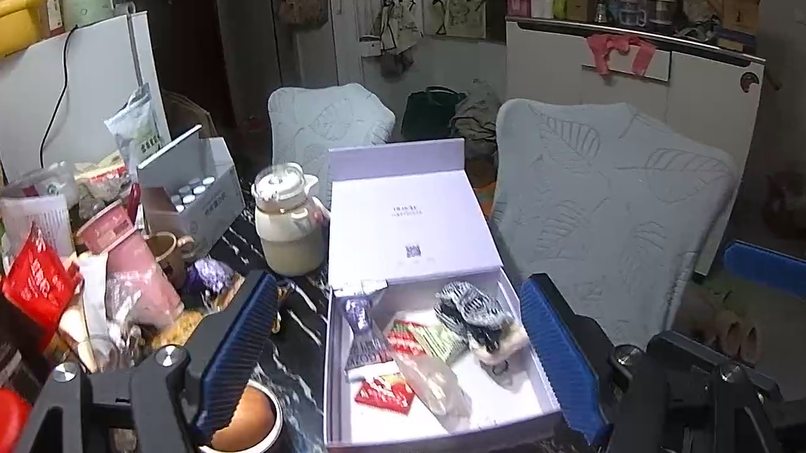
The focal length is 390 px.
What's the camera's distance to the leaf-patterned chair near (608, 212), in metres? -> 0.588 m.
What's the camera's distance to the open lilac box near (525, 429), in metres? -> 0.295 m.
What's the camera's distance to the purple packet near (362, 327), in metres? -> 0.414 m.
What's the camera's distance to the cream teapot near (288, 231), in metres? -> 0.535 m.
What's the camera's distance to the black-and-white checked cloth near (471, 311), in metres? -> 0.396 m.
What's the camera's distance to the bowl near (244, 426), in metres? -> 0.280 m.
